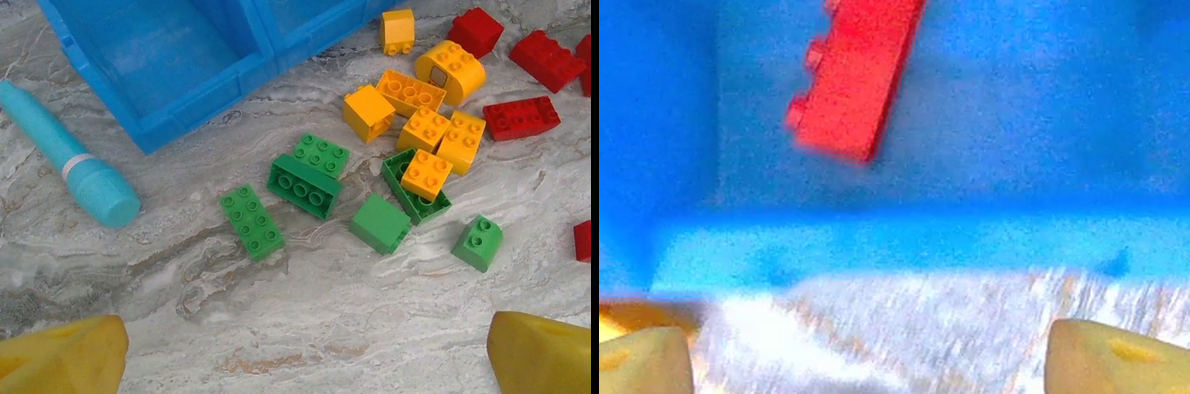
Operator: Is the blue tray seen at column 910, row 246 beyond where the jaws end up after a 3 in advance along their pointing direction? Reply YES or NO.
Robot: NO
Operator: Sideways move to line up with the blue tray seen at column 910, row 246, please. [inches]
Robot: Something like 0.4 in right.
